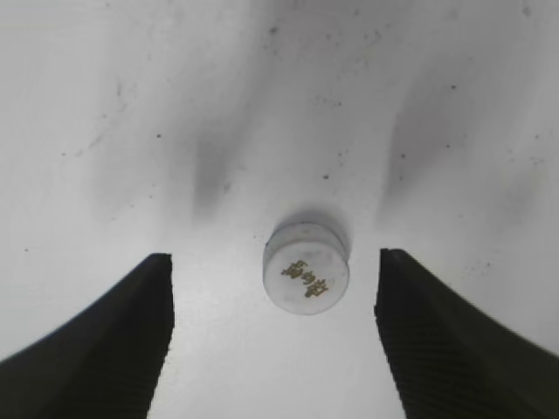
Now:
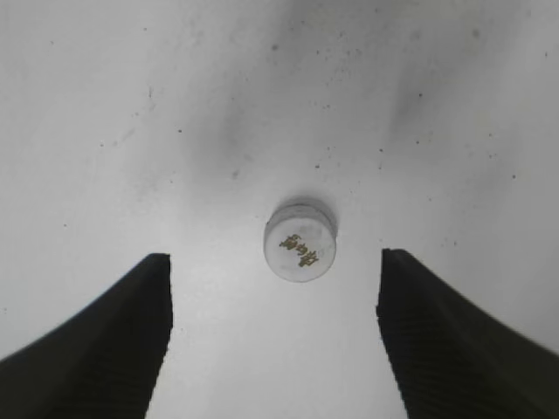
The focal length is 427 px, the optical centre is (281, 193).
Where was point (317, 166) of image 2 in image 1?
[326, 176]
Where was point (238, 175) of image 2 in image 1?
[230, 188]
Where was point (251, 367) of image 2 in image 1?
[249, 403]
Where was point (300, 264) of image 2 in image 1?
[306, 295]
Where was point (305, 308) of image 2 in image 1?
[311, 339]
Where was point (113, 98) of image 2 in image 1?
[74, 96]
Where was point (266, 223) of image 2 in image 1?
[266, 244]
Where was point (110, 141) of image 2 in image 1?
[73, 150]
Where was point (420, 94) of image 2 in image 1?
[453, 89]
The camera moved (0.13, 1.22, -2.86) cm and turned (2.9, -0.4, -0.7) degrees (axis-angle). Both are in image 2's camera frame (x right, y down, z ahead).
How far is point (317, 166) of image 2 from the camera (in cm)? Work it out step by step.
Match in image 1: (326, 176)
Lens distortion: small
Corrected for the turn = (326, 176) rotated by (-2.9, 0.4, 0.7) degrees = (329, 198)
Parallax in y = 198 − 166 = 32 px
Pixels from centre = 198 − 193 = 5 px
Depth = (focal length × move down − pixels from centre × move ahead) ÷ parallax = (427 × 1.22 − 5 × (-2.86)) ÷ 32 = (520.94 − (-14.3)) ÷ 32 = 535.24 ÷ 32 = 16.7 cm
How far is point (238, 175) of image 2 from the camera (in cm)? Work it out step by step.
Match in image 1: (230, 188)
Lens distortion: small
Corrected for the turn = (230, 188) rotated by (-2.9, 0.4, 0.7) degrees = (233, 209)
Parallax in y = 209 − 175 = 34 px
Pixels from centre = 209 − 193 = 16 px
Depth = (focal length × move down − pixels from centre × move ahead) ÷ parallax = (427 × 1.22 − 16 × (-2.86)) ÷ 34 = (520.94 − (-45.76)) ÷ 34 = 566.7 ÷ 34 = 16.7 cm
